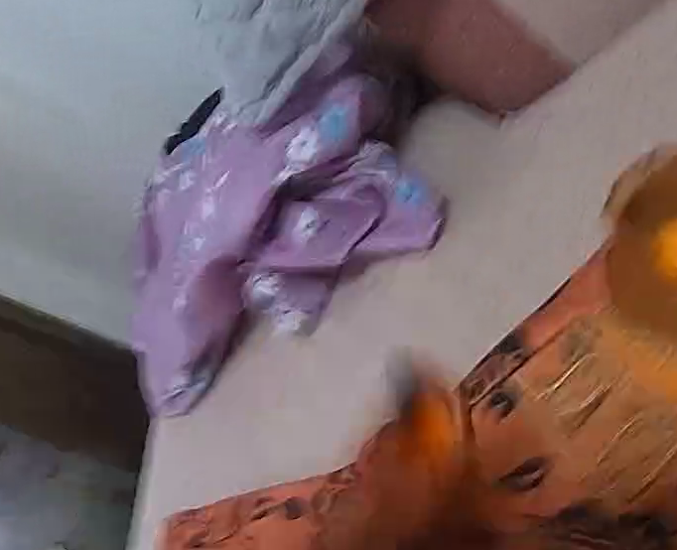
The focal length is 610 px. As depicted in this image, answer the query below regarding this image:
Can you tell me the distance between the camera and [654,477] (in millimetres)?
213

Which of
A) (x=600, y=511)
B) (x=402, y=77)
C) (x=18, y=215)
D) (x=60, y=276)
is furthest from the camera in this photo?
(x=60, y=276)

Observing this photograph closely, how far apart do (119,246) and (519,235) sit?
2.832 ft

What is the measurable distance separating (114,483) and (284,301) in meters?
0.708

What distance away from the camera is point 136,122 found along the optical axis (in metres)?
0.859

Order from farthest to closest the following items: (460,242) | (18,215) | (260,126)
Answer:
1. (18,215)
2. (260,126)
3. (460,242)

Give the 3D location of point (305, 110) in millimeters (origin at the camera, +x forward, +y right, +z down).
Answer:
(439, -21, -122)

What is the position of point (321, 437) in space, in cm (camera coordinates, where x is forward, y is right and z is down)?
(42.6, -1.1, 11.6)

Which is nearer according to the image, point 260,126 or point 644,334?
point 644,334

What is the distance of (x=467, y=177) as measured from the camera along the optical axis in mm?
445

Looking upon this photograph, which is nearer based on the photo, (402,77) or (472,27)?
(472,27)

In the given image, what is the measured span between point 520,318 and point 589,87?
17.6 centimetres

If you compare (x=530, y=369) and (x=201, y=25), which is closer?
(x=530, y=369)

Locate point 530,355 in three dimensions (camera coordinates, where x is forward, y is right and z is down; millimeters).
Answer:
(295, 97, 37)

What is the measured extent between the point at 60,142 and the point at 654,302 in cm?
87.9

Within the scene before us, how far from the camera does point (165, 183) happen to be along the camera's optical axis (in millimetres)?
769

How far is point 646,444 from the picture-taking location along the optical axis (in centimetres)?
22.3

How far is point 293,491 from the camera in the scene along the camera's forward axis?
41.4 cm

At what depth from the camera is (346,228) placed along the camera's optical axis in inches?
17.31

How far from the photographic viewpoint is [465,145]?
471mm

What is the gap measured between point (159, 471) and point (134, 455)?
44.2 cm

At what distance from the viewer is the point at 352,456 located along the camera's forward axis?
38.7 centimetres

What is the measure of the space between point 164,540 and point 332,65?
46.6 centimetres
